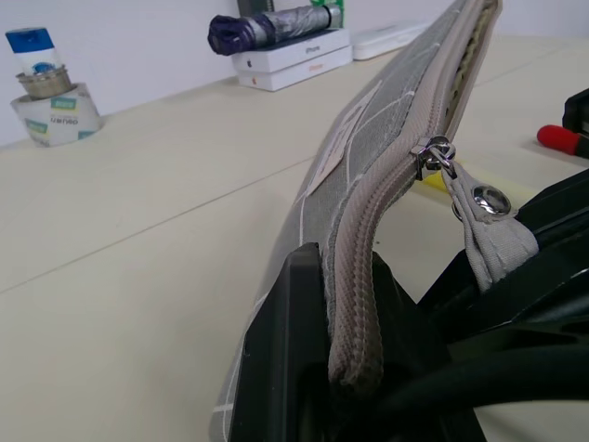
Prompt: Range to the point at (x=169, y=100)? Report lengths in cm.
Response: 56.3 cm

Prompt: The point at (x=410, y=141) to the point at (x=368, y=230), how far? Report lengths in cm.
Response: 2.6 cm

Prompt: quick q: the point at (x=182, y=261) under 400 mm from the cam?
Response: Yes

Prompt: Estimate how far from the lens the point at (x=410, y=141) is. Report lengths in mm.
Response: 84 mm

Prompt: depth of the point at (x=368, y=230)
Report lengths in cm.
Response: 7.2 cm

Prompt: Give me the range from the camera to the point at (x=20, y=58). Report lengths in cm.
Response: 42.3 cm

